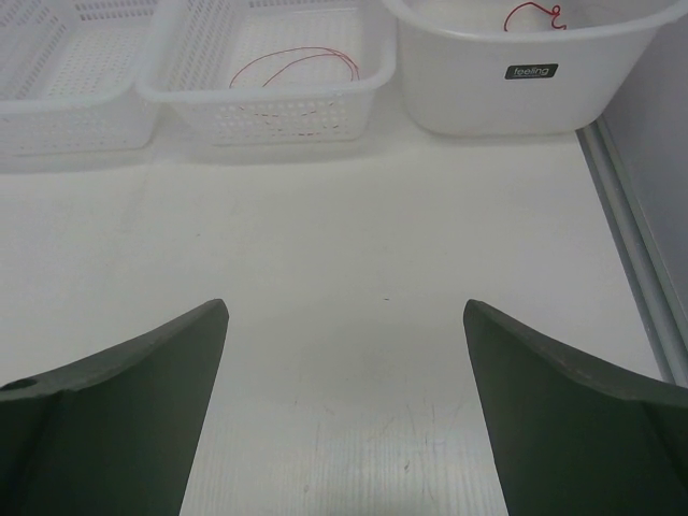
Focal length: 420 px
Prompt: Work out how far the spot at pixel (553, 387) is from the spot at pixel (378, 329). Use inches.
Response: 12 inches

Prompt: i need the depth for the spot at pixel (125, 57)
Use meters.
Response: 0.62 meters

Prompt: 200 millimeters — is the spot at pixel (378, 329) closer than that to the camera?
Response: no

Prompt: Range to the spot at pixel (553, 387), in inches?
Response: 3 inches

